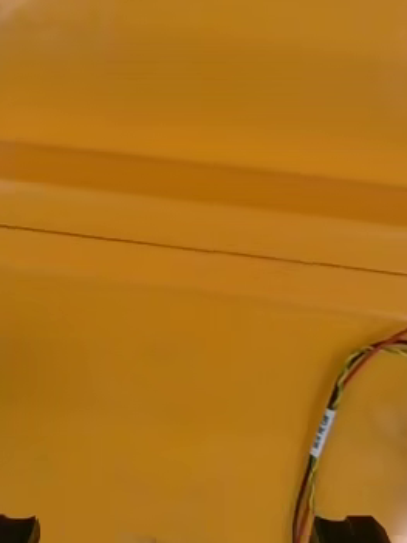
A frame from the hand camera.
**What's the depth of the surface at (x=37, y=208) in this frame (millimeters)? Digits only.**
190

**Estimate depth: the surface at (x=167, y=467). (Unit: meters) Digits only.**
0.285

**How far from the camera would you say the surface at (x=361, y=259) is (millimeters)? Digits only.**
192

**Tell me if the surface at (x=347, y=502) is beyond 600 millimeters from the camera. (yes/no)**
No

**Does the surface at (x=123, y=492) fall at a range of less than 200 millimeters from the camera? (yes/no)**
No

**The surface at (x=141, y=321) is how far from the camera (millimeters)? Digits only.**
267

